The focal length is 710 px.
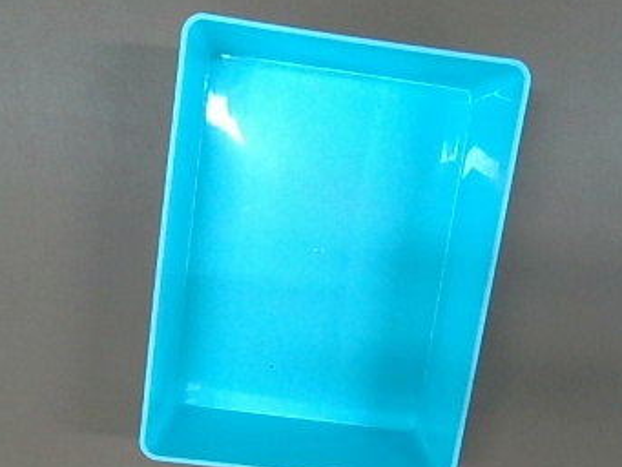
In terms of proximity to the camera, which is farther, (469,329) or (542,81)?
(542,81)

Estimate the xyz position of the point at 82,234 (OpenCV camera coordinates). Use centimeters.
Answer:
(-19.2, 0.1, 59.5)

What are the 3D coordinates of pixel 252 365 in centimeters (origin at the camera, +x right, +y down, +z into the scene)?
(-5.2, 11.7, 61.5)

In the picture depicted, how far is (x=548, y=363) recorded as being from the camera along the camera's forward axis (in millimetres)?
630

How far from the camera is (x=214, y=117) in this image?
23.40 inches

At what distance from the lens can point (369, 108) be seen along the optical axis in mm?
601

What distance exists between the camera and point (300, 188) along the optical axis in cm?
60.3

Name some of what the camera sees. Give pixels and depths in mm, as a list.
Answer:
- blue container (316, 283): 611 mm

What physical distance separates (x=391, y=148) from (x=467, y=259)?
0.115 meters

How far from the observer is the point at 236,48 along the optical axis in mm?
563

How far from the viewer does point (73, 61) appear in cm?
58.2

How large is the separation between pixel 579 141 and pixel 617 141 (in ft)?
0.109

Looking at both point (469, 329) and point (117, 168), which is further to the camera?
point (117, 168)

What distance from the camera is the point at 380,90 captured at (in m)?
0.600

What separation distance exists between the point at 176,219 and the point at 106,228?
9.3cm

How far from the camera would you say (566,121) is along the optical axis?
2.005 feet

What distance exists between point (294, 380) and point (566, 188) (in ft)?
0.942

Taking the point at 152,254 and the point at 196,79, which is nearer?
the point at 196,79
